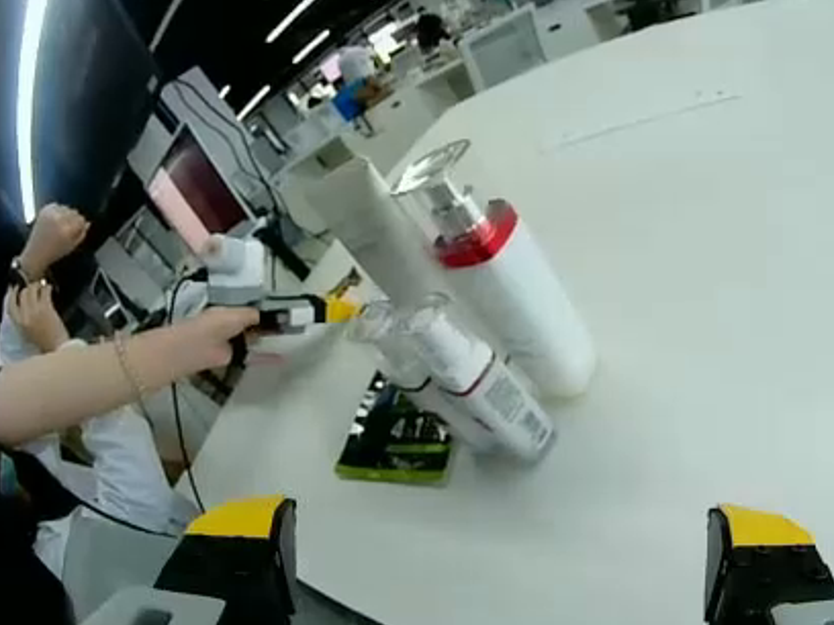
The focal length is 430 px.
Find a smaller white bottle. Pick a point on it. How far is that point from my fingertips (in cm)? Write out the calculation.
Where the fingertips would meet: at (517, 485), depth ≈ 12.8 cm
Smaller white bottle: at (471, 376), depth ≈ 19.9 cm
Ahead = object depth - fingertip depth = 19.9 - 12.8 = 7.1 cm
Right of the fingertips ≈ -1.6 cm
Down from the fingertips ≈ -2.4 cm
Total distance = √(ahead² + right² + down²) = √(7.1² + (-1.6)² + (-2.4)²) = 7.7 cm
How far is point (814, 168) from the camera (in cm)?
27.9
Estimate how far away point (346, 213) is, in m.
0.21
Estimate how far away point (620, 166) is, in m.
0.44
